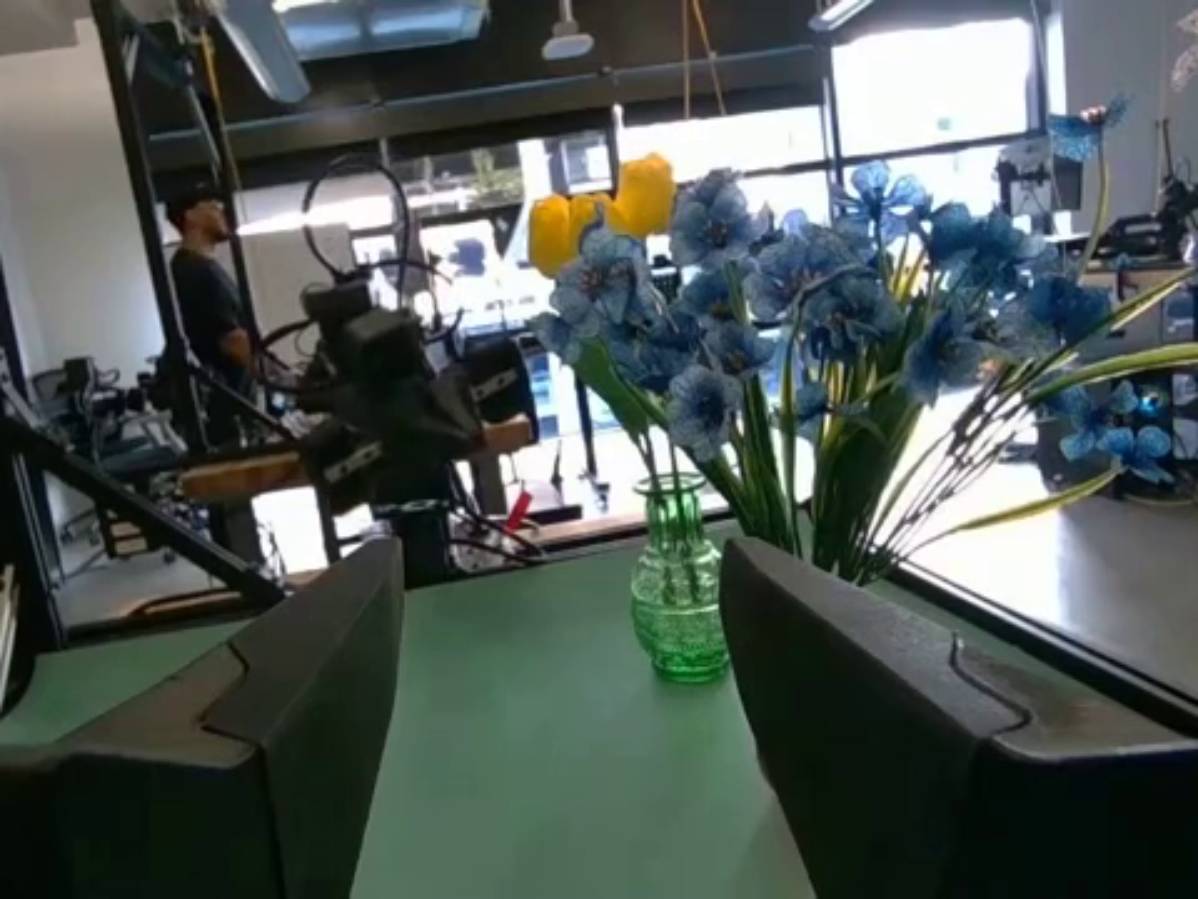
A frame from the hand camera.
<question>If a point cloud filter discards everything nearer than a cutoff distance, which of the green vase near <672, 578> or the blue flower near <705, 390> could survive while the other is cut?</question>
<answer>the green vase</answer>
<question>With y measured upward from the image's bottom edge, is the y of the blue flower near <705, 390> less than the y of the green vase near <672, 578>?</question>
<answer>no</answer>
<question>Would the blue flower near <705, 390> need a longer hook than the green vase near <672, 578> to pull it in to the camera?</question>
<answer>no</answer>
